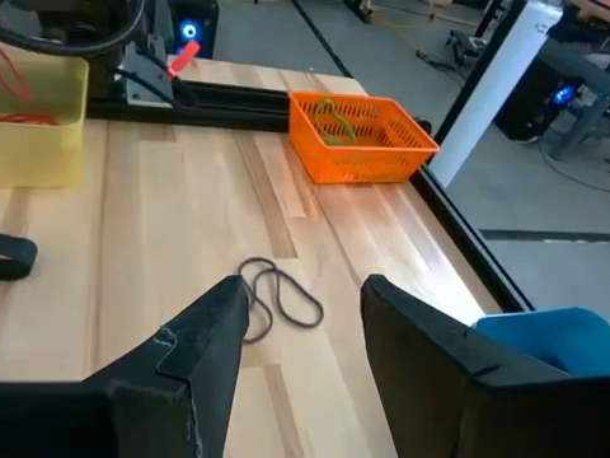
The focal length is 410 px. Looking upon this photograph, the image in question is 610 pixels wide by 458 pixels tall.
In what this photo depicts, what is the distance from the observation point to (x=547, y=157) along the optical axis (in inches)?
113.99

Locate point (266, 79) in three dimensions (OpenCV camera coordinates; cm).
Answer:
(-5.8, -22.0, 60.5)

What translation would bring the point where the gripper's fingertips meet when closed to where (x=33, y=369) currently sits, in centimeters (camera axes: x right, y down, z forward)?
(-16.5, 6.7, 12.6)

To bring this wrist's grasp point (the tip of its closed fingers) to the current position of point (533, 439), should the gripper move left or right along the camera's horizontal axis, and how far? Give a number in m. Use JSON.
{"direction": "right", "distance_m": 0.026}

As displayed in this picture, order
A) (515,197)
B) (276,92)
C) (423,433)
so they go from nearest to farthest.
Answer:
(423,433) < (276,92) < (515,197)

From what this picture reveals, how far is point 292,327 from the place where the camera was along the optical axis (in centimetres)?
31.5

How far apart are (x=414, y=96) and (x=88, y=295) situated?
9.933 ft

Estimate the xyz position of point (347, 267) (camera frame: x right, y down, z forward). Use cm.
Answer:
(3.7, 3.5, 37.9)

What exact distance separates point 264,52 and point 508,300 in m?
2.760

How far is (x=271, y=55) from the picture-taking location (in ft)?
9.247

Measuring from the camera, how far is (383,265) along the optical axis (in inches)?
15.58

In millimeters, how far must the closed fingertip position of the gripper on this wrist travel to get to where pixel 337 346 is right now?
219

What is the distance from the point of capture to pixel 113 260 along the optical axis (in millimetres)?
308

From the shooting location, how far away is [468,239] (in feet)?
1.447

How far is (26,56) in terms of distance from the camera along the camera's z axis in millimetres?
368

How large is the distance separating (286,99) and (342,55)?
114.80 inches

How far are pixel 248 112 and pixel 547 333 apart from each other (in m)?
0.375

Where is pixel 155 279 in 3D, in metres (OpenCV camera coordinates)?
(-0.114, 0.038, 0.308)

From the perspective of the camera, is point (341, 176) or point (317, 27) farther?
point (317, 27)

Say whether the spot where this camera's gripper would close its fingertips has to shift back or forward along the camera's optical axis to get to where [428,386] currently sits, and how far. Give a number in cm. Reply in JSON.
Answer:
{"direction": "back", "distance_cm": 3.5}

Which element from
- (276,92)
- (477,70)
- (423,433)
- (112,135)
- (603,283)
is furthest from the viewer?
(603,283)

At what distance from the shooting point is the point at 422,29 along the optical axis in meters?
4.151

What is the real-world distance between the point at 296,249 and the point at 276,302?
6.4cm

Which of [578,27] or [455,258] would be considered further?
[578,27]

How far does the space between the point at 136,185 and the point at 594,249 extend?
8.037 feet

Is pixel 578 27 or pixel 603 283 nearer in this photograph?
pixel 603 283

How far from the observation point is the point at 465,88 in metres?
1.659
